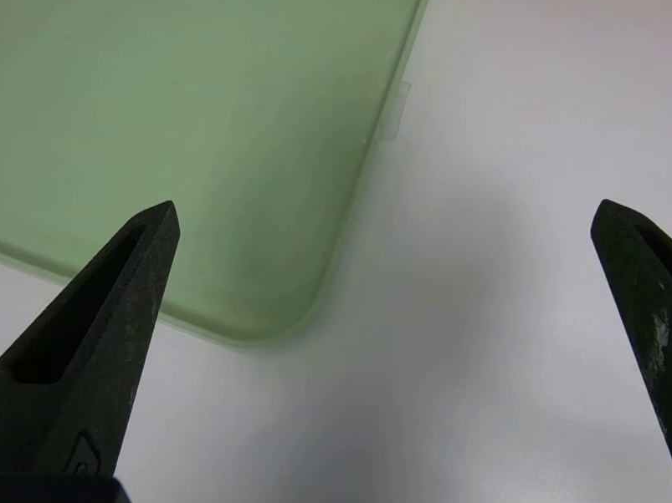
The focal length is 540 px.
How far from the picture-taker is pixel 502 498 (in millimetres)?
212

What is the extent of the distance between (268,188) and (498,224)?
0.347 ft

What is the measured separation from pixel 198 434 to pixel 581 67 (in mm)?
238

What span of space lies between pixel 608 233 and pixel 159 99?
233 millimetres

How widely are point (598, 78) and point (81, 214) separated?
9.99 inches

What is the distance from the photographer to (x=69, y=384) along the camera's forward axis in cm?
7.1

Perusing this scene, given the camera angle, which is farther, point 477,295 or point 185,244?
point 185,244

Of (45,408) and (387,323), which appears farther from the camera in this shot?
(387,323)

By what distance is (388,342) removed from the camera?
0.233 metres

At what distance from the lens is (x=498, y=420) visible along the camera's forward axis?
0.219 meters

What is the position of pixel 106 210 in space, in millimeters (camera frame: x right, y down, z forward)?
(-113, -20, 266)

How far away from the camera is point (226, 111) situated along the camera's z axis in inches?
10.53

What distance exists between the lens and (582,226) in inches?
9.08

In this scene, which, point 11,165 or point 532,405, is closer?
point 532,405

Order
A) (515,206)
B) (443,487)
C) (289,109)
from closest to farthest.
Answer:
(443,487) < (515,206) < (289,109)

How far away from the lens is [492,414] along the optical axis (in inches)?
8.64

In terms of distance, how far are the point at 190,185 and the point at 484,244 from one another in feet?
0.460

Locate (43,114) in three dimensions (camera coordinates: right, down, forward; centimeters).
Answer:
(-15.5, -7.3, 28.5)

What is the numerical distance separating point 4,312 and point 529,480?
25.1cm

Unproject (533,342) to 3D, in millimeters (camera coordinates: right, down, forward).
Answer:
(81, 38, 223)

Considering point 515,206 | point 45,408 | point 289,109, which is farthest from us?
point 289,109

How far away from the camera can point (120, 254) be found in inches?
3.91

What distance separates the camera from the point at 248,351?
24.1 centimetres
